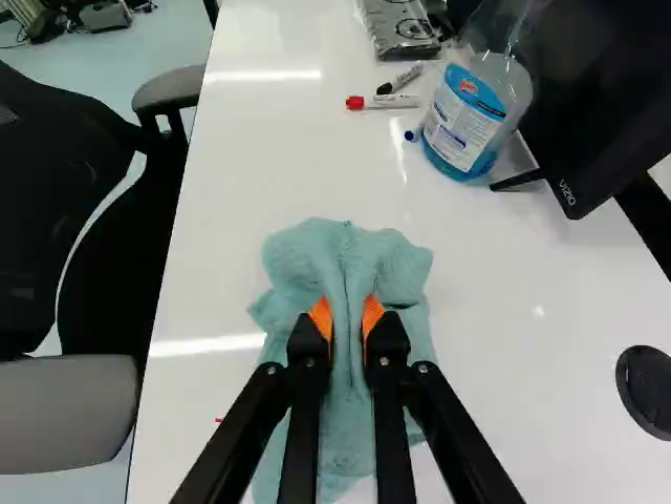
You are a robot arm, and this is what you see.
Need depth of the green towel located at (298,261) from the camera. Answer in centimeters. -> 16.0
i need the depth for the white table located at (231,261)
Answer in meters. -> 0.292
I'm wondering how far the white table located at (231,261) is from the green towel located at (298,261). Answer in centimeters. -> 16.7
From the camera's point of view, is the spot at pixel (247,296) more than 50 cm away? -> no
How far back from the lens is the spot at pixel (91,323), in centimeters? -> 45.3
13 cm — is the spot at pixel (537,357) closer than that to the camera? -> no
